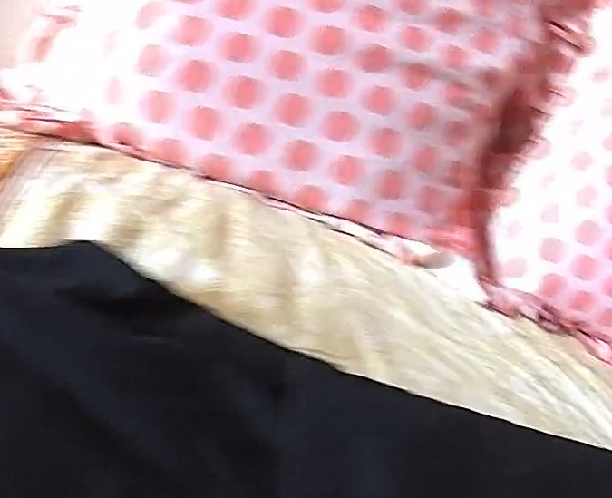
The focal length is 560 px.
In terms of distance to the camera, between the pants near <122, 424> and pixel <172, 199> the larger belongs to pixel <172, 199>.
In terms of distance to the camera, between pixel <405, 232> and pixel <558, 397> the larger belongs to pixel <405, 232>.
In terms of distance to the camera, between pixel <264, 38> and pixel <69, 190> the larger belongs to pixel <264, 38>.
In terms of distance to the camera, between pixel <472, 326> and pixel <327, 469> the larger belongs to pixel <472, 326>.
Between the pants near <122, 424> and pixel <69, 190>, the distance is 22.8 centimeters.
